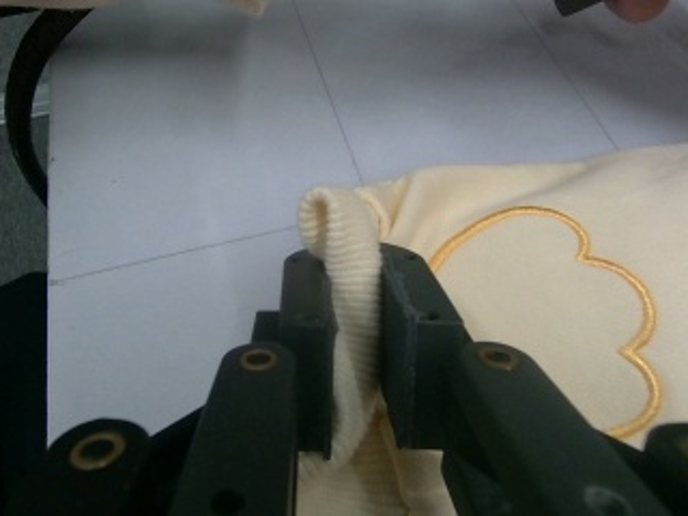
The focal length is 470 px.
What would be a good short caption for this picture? Robot gripper pinching cream fabric
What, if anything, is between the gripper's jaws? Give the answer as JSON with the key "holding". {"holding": "a folded ribbed edge of cream fabric"}
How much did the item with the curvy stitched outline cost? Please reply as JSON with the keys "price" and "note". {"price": null, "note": "The photo doesn't show what it cost, so I can't tell."}
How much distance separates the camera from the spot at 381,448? Approximately 9.4 centimetres.
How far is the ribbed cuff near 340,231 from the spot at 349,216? Approximately 0.4 centimetres.
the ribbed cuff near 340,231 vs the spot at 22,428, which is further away The spot at 22,428.
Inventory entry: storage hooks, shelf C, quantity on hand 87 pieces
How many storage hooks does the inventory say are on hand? The inventory lists 87 pieces on hand.
